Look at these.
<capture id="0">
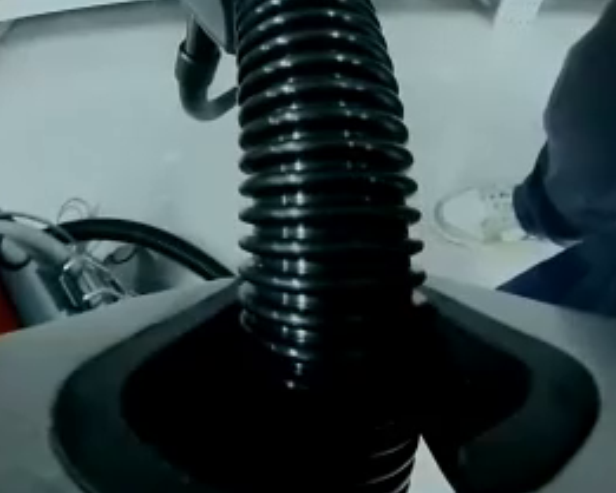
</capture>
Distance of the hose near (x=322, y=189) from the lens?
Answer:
86 mm
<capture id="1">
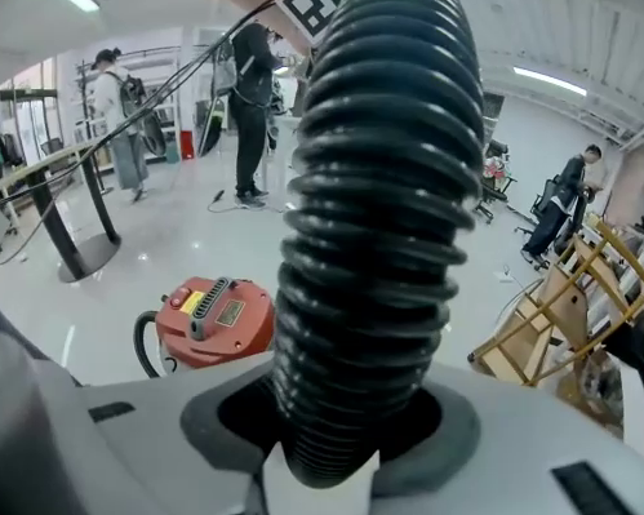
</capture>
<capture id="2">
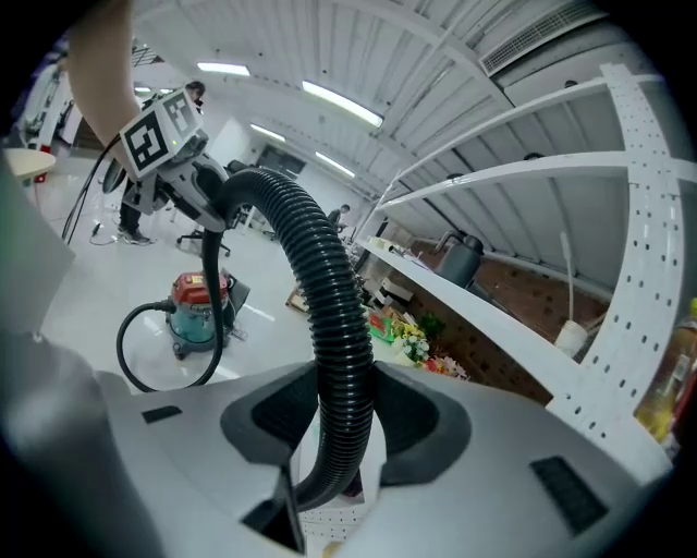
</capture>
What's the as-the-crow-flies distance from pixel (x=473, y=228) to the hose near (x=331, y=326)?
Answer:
1076 mm
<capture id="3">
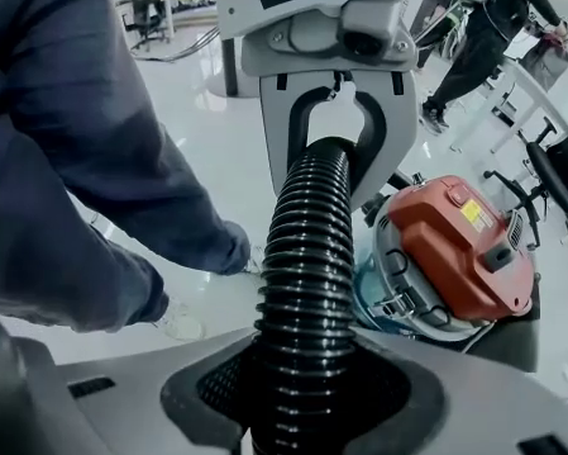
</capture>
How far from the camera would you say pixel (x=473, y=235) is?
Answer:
202 mm
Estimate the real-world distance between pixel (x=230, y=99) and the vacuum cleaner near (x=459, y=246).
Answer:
1341 mm
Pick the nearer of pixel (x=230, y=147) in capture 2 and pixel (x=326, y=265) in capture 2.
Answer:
pixel (x=326, y=265) in capture 2
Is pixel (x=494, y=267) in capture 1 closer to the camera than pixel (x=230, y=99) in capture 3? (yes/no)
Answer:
no
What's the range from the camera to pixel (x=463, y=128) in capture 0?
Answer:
653 mm
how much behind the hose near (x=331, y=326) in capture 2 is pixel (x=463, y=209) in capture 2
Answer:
599 mm
